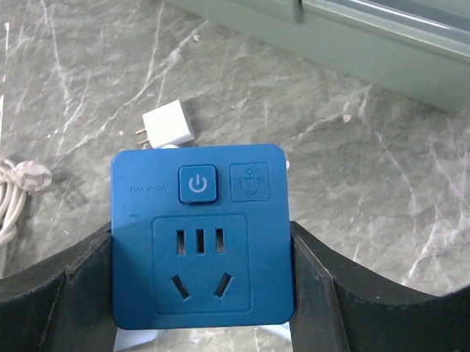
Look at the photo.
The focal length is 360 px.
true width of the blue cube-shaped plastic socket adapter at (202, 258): 56 mm
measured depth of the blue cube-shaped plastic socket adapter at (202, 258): 114 mm
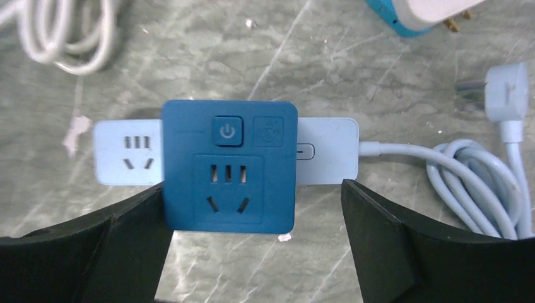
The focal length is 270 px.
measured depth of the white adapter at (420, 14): 163 mm
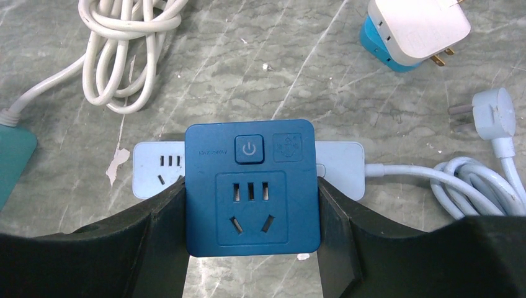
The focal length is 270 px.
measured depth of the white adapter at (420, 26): 193 mm
